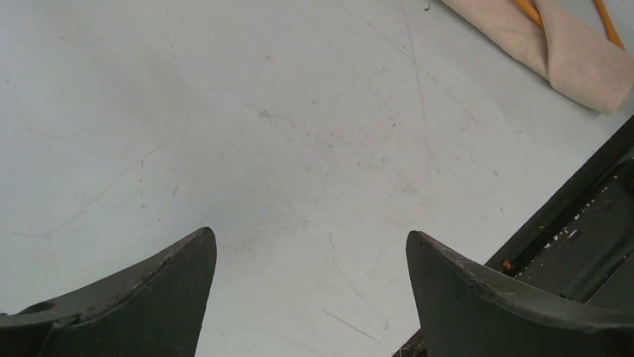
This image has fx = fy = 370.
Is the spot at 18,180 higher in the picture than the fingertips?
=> Yes.
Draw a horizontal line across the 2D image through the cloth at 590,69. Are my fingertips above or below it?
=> In the 2D image, the fingertips are below the cloth at 590,69.
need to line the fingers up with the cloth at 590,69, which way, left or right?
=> That's right.
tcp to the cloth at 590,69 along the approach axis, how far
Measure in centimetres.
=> The cloth at 590,69: 27.9 centimetres.
